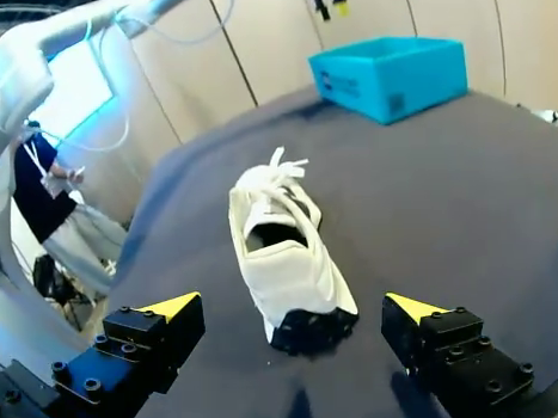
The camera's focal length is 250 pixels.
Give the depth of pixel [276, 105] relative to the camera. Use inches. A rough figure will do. about 34 in
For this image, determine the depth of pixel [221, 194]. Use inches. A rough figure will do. about 20 in
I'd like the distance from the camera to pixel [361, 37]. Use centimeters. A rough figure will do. about 154 cm
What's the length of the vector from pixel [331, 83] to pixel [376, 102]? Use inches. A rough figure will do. about 8 in
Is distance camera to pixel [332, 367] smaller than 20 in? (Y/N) Y
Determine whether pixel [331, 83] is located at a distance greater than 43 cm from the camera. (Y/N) Y
